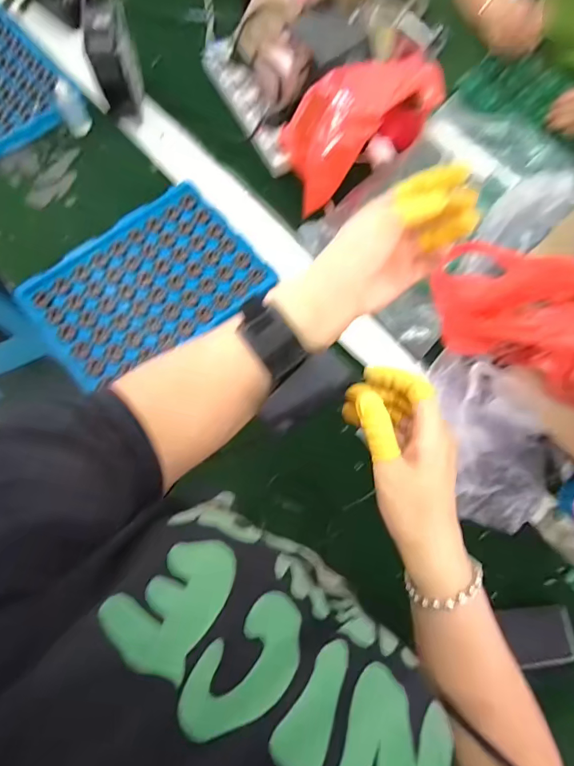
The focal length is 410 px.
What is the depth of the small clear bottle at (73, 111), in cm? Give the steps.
Edge pixels: (58, 78), (85, 136)
Real span ≈ 12.1 cm
Span in the image = √((85 - 58)² + (136 - 78)²) = 64 px
Depth = focal length · real span / span in the image = 410 · 12.1 / 64 = 77.5 cm
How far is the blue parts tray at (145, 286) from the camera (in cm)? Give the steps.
Edge pixels: (49, 350), (233, 230)
Real span ≈ 37.7 cm
Span in the image = √((233 - 49)² + (350 - 230)²) = 220 px
Depth = focal length · real span / span in the image = 410 · 37.7 / 220 = 70.3 cm
